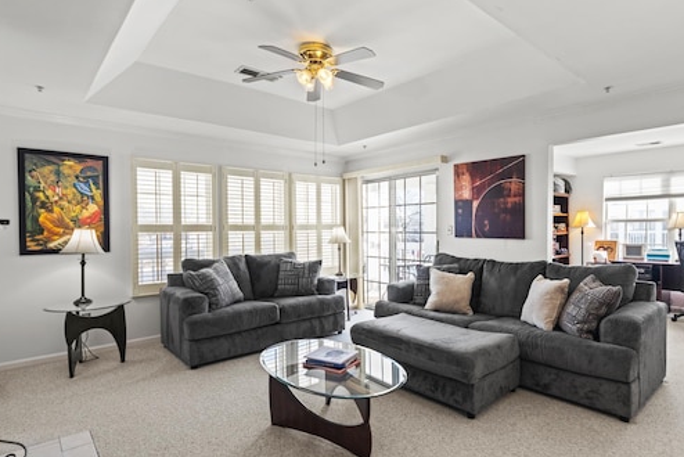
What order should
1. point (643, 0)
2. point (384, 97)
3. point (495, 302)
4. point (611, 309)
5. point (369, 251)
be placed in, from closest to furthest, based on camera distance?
point (643, 0), point (611, 309), point (495, 302), point (384, 97), point (369, 251)

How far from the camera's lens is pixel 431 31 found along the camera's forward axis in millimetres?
3154

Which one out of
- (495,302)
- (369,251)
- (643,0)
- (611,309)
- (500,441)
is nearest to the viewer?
(643,0)

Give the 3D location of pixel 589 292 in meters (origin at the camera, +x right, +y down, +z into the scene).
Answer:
(1.88, 0.49, 3.01)

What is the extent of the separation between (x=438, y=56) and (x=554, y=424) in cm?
302

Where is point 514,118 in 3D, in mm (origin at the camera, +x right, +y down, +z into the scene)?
(1870, -1187, 4373)

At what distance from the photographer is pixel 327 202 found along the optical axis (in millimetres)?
6453

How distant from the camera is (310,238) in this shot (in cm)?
622

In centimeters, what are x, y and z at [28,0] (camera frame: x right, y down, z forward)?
(-151, -111, 220)

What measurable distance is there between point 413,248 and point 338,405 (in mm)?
3150

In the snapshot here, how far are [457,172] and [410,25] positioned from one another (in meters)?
2.34

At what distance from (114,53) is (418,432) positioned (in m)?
3.22

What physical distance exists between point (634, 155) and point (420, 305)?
15.1ft

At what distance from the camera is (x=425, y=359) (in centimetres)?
296

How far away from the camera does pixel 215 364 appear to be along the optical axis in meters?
4.03

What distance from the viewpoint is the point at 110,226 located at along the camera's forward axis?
4.68 m

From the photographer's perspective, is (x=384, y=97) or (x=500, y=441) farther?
(x=384, y=97)

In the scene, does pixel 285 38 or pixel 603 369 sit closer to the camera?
pixel 603 369

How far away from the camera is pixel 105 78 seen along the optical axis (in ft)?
11.8

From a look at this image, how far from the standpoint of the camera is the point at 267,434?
269 cm

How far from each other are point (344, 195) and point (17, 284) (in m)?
4.09

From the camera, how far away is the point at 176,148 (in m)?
5.13

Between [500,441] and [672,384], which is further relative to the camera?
[672,384]
